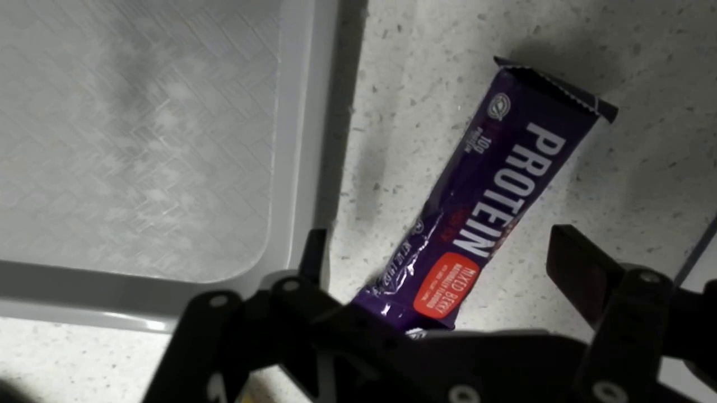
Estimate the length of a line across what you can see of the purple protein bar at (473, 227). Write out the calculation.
True size ≈ 12.1 cm
Edges: (414, 328), (560, 80)
Apparent size = √((560 - 414)² + (328 - 80)²) = 288 px
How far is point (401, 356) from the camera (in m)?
0.079
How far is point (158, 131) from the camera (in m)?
0.165
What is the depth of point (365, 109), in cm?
16.4
